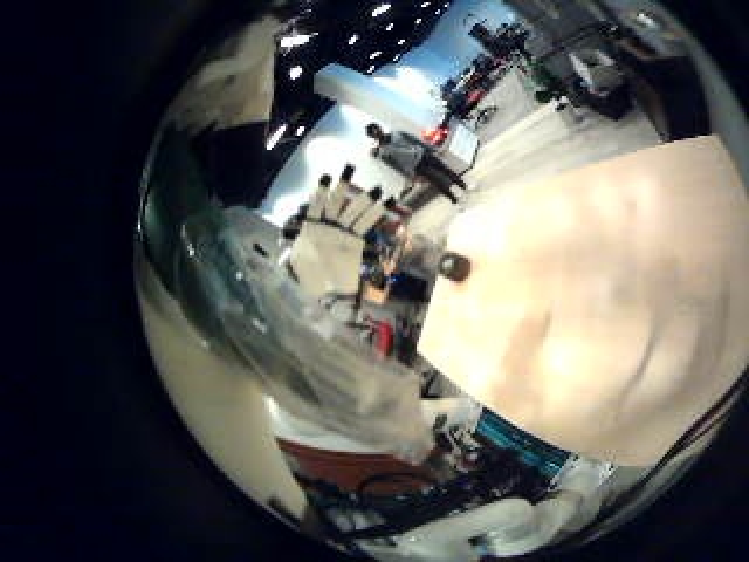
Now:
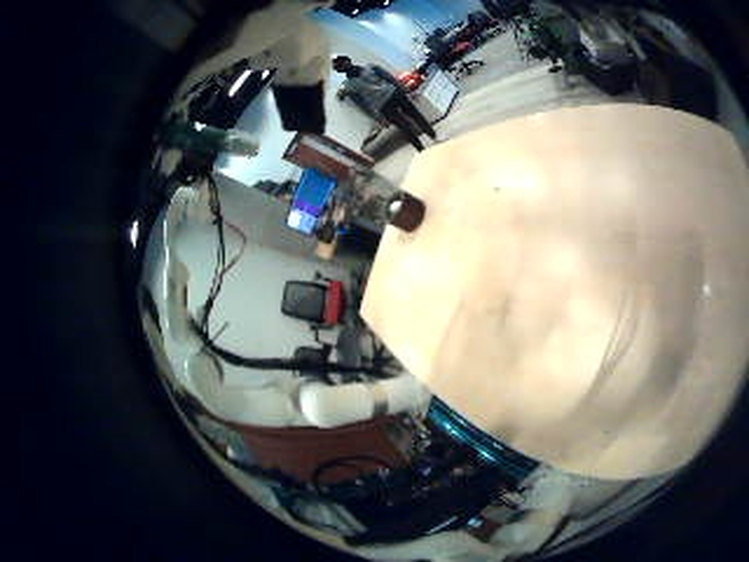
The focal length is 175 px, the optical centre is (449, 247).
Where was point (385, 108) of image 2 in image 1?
[417, 168]
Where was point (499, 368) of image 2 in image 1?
[535, 378]
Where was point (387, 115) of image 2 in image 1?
[420, 173]
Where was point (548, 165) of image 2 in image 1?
[559, 226]
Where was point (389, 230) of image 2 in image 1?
[441, 281]
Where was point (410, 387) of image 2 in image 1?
[464, 406]
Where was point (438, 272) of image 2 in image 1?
[486, 313]
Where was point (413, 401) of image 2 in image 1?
[465, 417]
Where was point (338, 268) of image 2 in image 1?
[384, 311]
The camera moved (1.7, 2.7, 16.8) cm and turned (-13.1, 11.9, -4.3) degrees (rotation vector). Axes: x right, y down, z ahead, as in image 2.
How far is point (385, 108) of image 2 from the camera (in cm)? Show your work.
Same point in image 1: (417, 168)
Lens distortion: too large to triangulate
Depth by eye: about 153.5 cm
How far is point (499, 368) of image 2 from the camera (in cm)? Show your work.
Same point in image 1: (535, 378)
Lens distortion: too large to triangulate
Depth by eye: about 26.7 cm
